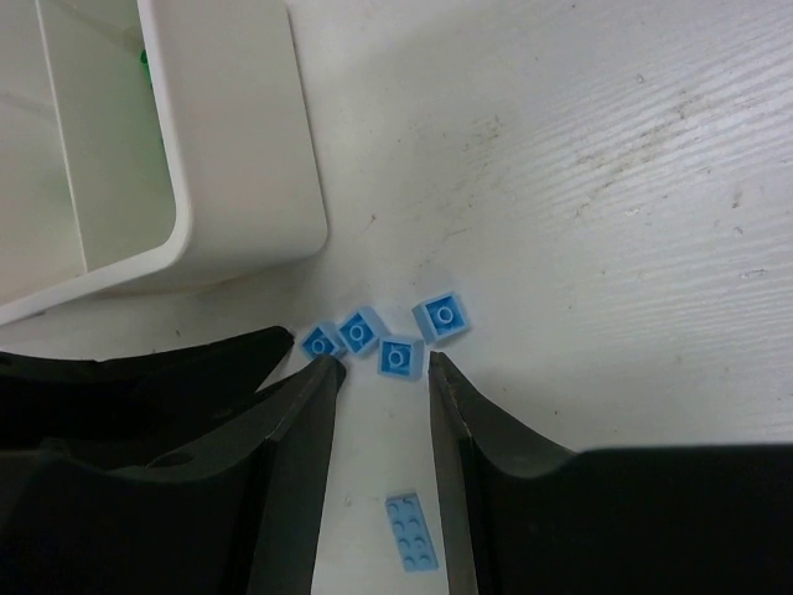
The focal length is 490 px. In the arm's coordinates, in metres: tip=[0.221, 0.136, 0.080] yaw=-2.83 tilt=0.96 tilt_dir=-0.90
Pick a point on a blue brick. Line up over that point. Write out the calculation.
Blue brick: pixel (441, 316)
Where the gripper would land: (451, 347)
Offset right in the image ≈ -0.001 m
Offset up in the image ≈ 0.013 m
Image right, in the arm's axes = (cos(yaw), sin(yaw)) = (cos(-2.83), sin(-2.83)) = (-0.952, -0.307)
Image up, in the arm's axes = (-sin(yaw), cos(yaw)) = (0.307, -0.952)
Move = offset right × image right + offset up × image up = -0.001 × (-0.952, -0.307) + 0.013 × (0.307, -0.952) = (0.005, -0.012) m
Target = tip + move = (0.221, 0.136) + (0.005, -0.012) = (0.226, 0.124) m
Length of the move = √(0.005² + (-0.012)²) = 0.013 m
Lined up to begin with (within 0.02 m)? 0.013 < 0.02, so yes
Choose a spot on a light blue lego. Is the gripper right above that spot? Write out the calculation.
Light blue lego: pixel (403, 508)
Where the gripper would land: (451, 347)
Offset right in the image ≈ -0.024 m
Offset up in the image ≈ -0.071 m
Image right, in the arm's axes = (cos(yaw), sin(yaw)) = (cos(-2.83), sin(-2.83)) = (-0.952, -0.307)
Image up, in the arm's axes = (-sin(yaw), cos(yaw)) = (0.307, -0.952)
Move = offset right × image right + offset up × image up = -0.024 × (-0.952, -0.307) + (-0.071) × (0.307, -0.952) = (0.001, 0.075) m
Target = tip + move = (0.221, 0.136) + (0.001, 0.075) = (0.222, 0.211) m
Length of the move = √(0.001² + 0.075²) = 0.075 m
Lined up (within 0.02 m)? 0.075 ≥ 0.02, so no
